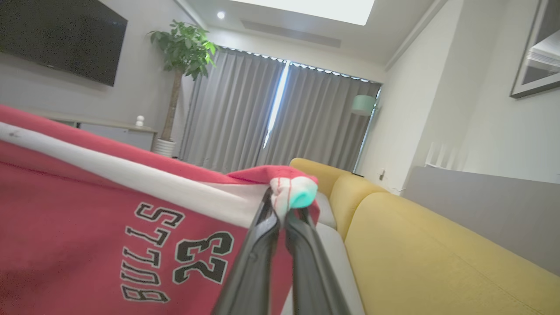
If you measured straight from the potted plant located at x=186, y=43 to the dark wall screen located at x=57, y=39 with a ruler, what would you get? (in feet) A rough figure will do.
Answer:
4 ft
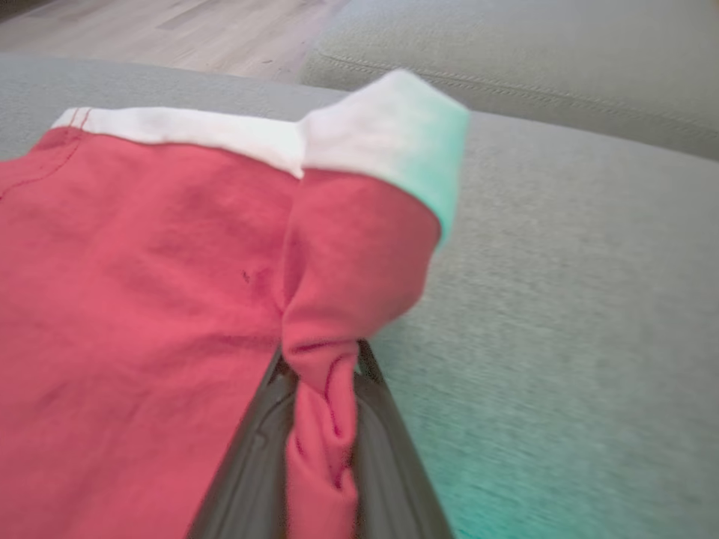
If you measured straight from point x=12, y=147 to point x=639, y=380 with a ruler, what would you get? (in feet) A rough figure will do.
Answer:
1 ft
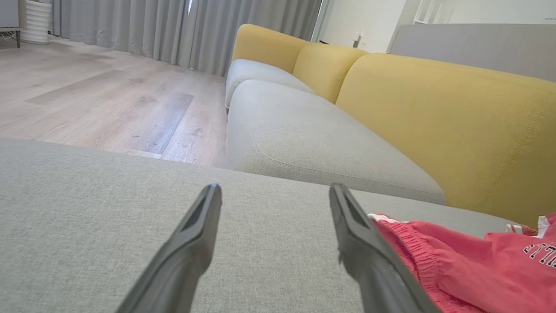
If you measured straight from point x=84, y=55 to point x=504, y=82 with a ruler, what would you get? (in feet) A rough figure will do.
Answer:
10 ft
